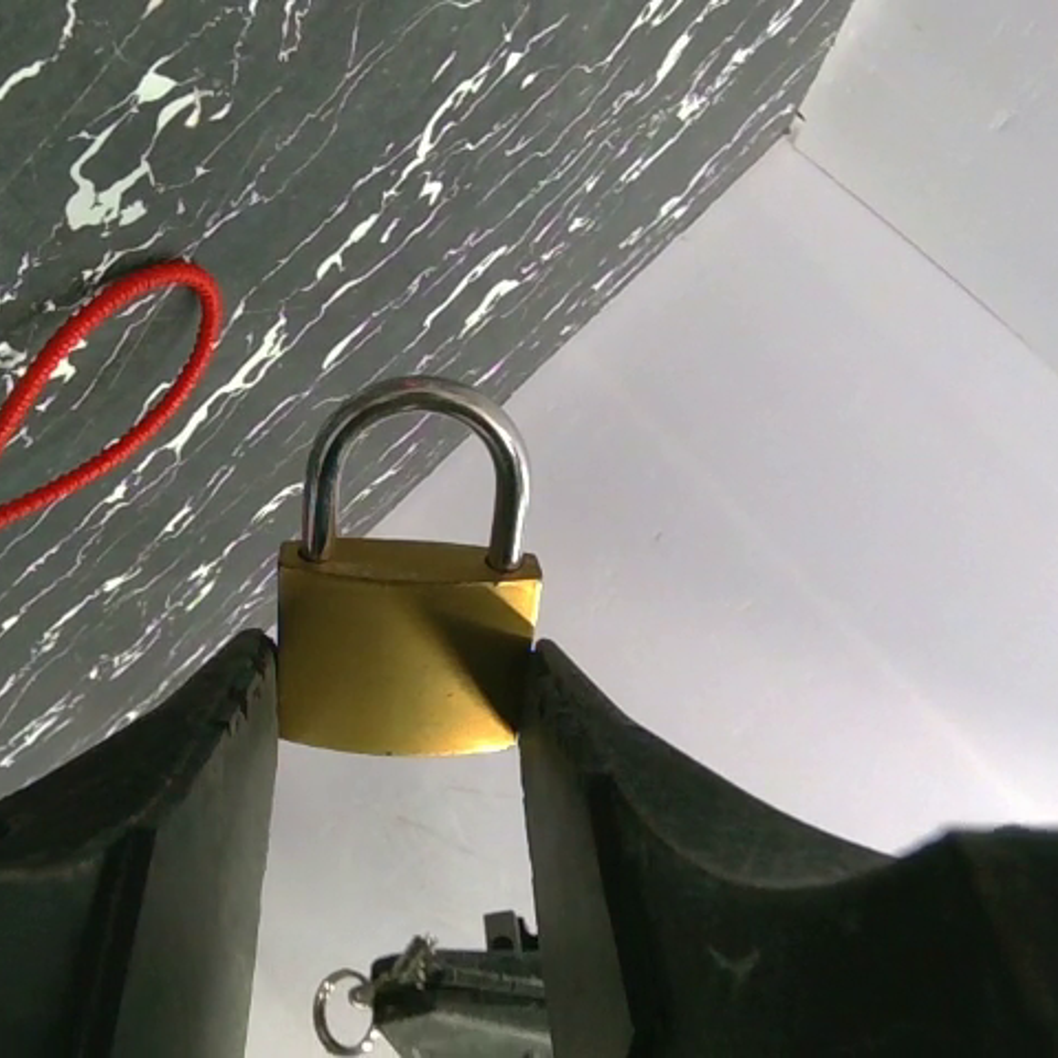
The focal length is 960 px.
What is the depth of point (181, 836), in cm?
8.0
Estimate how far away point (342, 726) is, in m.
0.139
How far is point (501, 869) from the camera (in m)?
0.760
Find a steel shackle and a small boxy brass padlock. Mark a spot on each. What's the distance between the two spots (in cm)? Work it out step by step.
Steel shackle: at (400, 395), depth ≈ 12.1 cm
Small boxy brass padlock: at (406, 611), depth ≈ 13.2 cm
Gap across the image ≈ 2.8 cm
Depth gap = 13.2 - 12.1 = 1.1 cm
Distance = √(gap across the image² + depth gap²) = √(2.8² + 1.1²) = 3.0 cm
